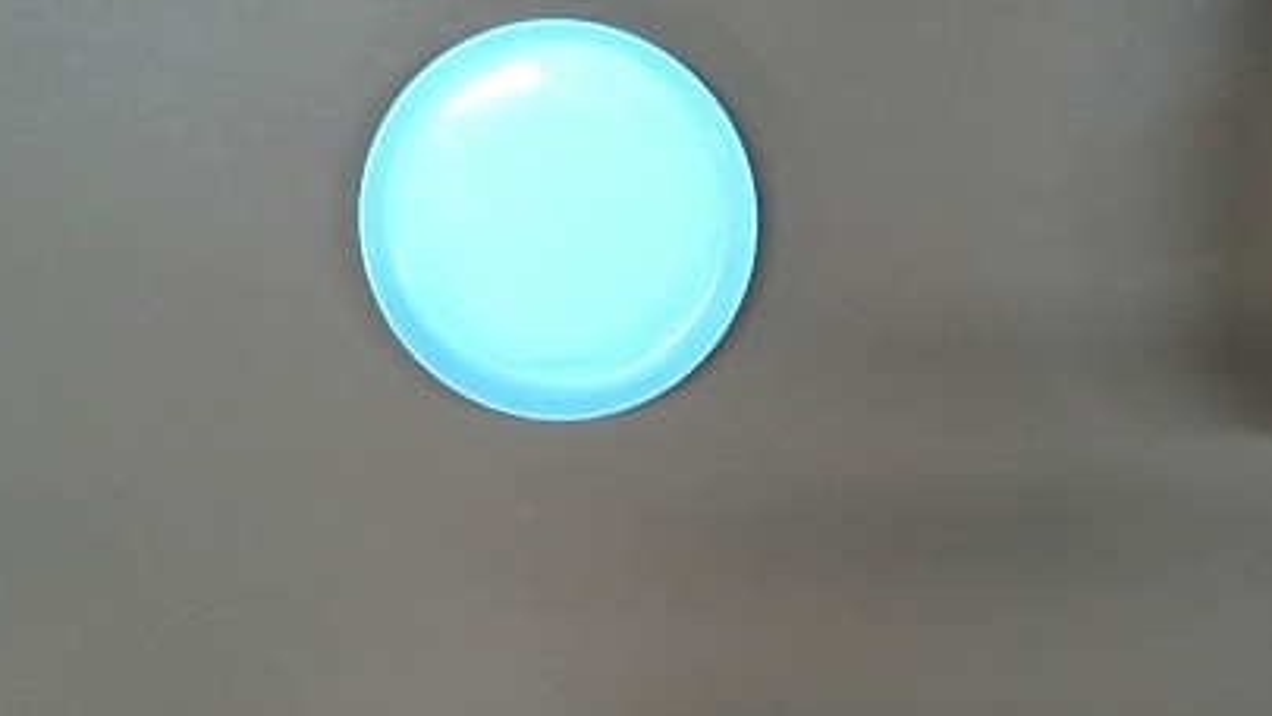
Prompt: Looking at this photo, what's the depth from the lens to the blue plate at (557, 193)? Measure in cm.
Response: approximately 57.9 cm

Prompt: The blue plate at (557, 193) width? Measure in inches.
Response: approximately 7.3 in

